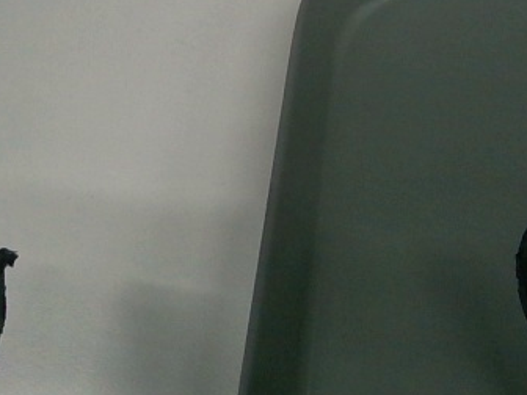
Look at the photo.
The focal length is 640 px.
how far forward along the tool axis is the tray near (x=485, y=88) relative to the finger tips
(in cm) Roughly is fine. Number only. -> 6
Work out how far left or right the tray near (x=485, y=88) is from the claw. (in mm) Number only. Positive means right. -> 59
